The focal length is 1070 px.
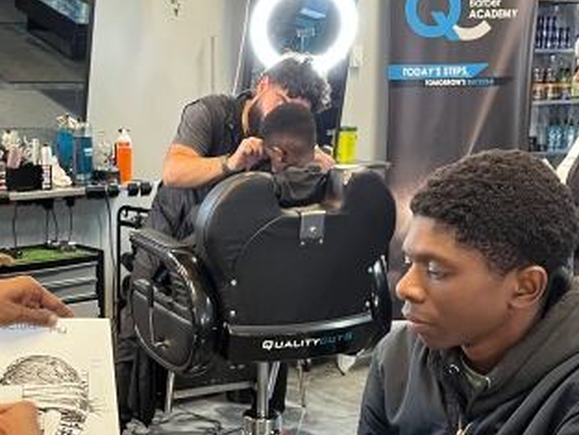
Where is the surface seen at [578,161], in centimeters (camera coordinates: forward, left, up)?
(353, -90, 18)

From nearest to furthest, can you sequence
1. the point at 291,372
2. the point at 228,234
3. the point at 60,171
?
the point at 228,234, the point at 60,171, the point at 291,372

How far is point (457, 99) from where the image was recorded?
6076 millimetres

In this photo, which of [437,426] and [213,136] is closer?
[437,426]

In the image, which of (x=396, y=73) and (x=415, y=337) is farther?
(x=396, y=73)

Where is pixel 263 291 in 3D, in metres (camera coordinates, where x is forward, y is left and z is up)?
(3.10, 0.08, -0.21)

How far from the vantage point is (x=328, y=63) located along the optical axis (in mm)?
5671

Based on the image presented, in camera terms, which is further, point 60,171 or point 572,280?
point 60,171

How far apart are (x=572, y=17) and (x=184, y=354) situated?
532cm

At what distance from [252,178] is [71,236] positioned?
214 cm

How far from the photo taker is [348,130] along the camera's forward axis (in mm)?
5963

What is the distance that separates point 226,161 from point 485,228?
2000 millimetres

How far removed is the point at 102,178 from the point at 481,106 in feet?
7.57

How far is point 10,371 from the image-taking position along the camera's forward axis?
5.48 ft

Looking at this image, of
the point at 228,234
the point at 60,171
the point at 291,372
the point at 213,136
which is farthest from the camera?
the point at 291,372

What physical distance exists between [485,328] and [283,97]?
2076mm

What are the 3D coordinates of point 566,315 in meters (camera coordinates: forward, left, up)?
(1.81, -0.44, -0.16)

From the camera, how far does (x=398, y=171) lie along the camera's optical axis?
6161 mm

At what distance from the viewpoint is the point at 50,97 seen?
4658 mm

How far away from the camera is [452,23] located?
6082 mm

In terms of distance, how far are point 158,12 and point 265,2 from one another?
55 cm

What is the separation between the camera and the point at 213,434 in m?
4.51

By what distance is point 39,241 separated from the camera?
4801mm
